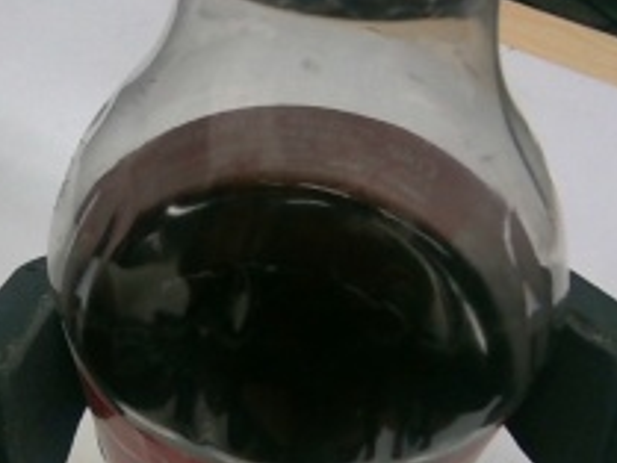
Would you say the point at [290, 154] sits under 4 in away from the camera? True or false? True.
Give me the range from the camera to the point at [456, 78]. About 2.5 in.
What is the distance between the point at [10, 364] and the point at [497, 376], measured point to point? About 2.1 in.
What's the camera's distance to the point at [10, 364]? About 2.6 in.
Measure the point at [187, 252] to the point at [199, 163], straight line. About 0.4 in.
